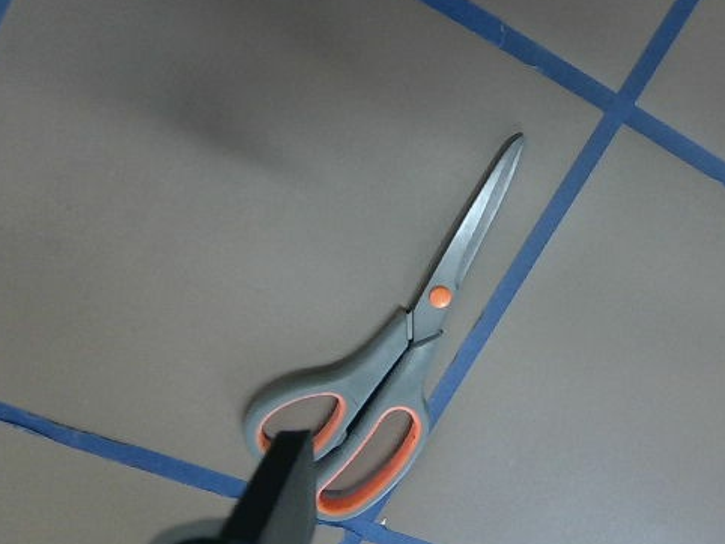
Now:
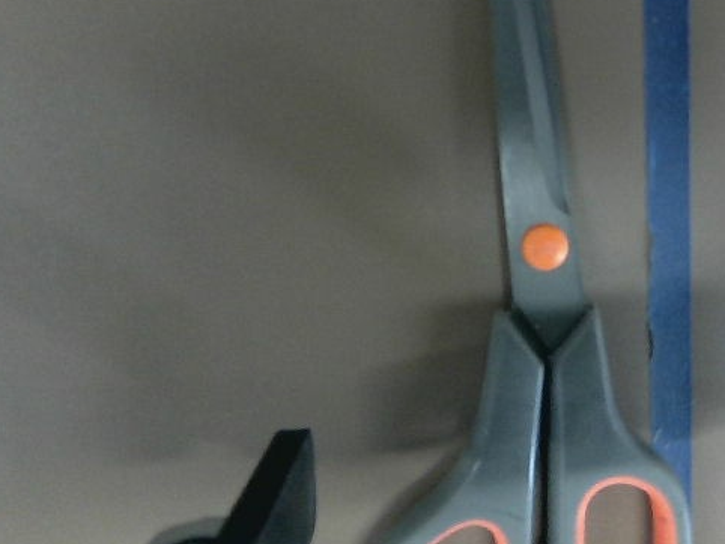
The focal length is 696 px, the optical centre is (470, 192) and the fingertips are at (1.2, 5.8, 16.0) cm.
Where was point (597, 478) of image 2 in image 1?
[399, 404]
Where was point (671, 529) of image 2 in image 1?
[414, 442]
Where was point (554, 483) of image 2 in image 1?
[380, 396]
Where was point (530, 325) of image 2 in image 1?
[412, 325]
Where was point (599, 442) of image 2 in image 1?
[408, 389]
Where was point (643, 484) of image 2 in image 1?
[415, 416]
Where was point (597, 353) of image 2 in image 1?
[433, 353]
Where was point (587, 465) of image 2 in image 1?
[398, 396]
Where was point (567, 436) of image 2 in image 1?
[398, 379]
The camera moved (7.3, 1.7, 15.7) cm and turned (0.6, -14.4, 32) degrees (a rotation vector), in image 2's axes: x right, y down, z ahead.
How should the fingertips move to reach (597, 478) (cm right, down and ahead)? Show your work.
In image 1: (399, 404)
Lens distortion: small
With the camera's turn undone = (399, 404) rotated by (-0.6, 14.4, -32) degrees = (696, 374)
Disparity in y = 374 - 478 = -104 px
Pixels from centre = 374 - 192 = 182 px
Depth = (focal length * move down - pixels from centre * move ahead) / disparity = (696 * 1.7 - 182 * 15.7) / (-104) = (1183.2 - 2857.4) / (-104) = -1674.2 / (-104) = 16.1 cm
Right of the camera = (x - centre x) * depth / focal length = (597 - 470) * 16.1 / 696 = 2.9 cm
Down from the camera = (y - centre y) * depth / focal length = (478 - 192) * 16.1 / 696 = 6.6 cm
From the fingertips = (right, down, depth) - fingertips = (2.9, 6.6, 16.1) - (1.2, 5.8, 16.0) = (1.7, 0.8, 0.1) cm
If I closed now, would that point be between the fingertips? yes
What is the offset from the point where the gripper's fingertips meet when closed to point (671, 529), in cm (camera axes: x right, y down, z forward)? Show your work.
In image 1: (414, 442)
Lens distortion: small
With the camera's turn undone = (414, 442) rotated by (-0.6, 14.4, -32) degrees = (732, 401)
Disparity in y = 401 - 529 = -128 px
Pixels from centre = 401 - 192 = 209 px
Depth = (focal length * move down - pixels from centre * move ahead) / disparity = (696 * 1.7 - 209 * 15.7) / (-128) = (1183.2 - 3281.3) / (-128) = -2098.1 / (-128) = 16.4 cm
Right of the camera = (x - centre x) * depth / focal length = (671 - 470) * 16.4 / 696 = 4.7 cm
Down from the camera = (y - centre y) * depth / focal length = (529 - 192) * 16.4 / 696 = 7.9 cm
From the fingertips = (right, down, depth) - fingertips = (4.7, 7.9, 16.4) - (1.2, 5.8, 16.0) = (3.5, 2.1, 0.4) cm
If I closed now, would that point be between the fingertips? no
